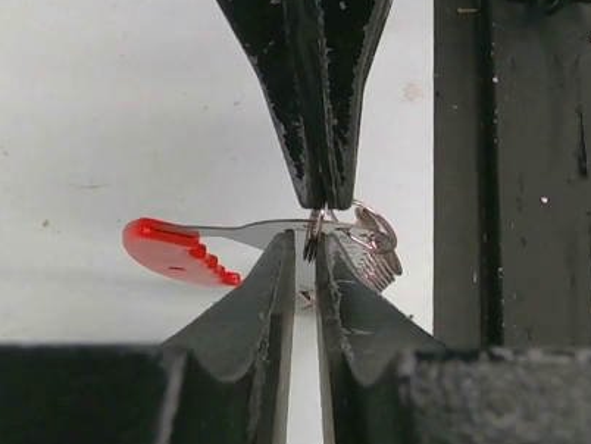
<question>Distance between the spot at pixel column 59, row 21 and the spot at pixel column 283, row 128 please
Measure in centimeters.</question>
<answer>34.9 cm</answer>
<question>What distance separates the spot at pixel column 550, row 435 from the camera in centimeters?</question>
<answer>3.2 cm</answer>
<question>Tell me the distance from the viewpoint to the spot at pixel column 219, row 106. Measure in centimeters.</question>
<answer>38.9 cm</answer>
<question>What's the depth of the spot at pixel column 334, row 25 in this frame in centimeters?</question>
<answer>10.0 cm</answer>
